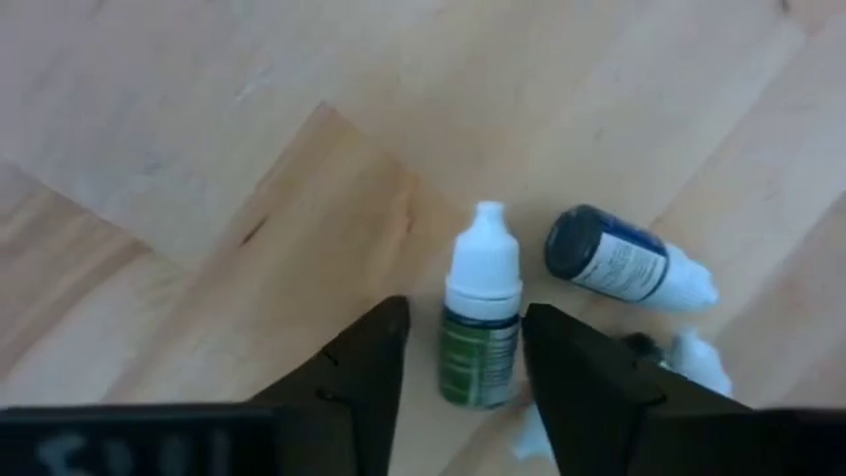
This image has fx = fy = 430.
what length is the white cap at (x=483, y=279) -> 2.6 cm.
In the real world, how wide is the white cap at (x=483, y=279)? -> 1.4 cm.
